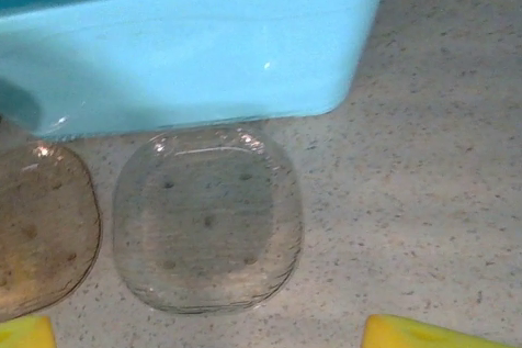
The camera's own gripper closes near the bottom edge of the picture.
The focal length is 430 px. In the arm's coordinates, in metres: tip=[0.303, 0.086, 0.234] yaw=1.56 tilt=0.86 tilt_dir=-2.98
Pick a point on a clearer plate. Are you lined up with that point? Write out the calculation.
Clearer plate: at (210, 219)
Spot straight below the gripper: (270, 346)
Error right in the image: about -0.040 m
Error up in the image: about 0.094 m
Image right, in the arm's axes = (cos(yaw), sin(yaw)) = (cos(1.56), sin(1.56)) = (0.011, 1.000)
Image up, in the arm's axes = (-sin(yaw), cos(yaw)) = (-1.000, 0.011)
Move = error right * image right + error up * image up = -0.040 * (0.011, 1.000) + 0.094 * (-1.000, 0.011) = (-0.094, -0.039) m
New position = tip + move = (0.303, 0.086) + (-0.094, -0.039) = (0.209, 0.047) m
Length of the move = sqrt((-0.094)^2 + (-0.039)^2) = 0.102 m
Lined up (within 0.02 m)? 0.102 >= 0.02, so no
